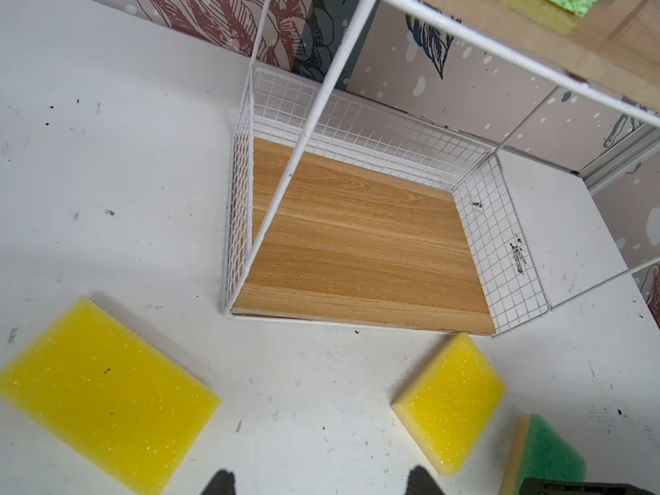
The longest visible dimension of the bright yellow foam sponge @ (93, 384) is 11.2 cm.
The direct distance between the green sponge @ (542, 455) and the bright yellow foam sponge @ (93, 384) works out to 38.3 cm.
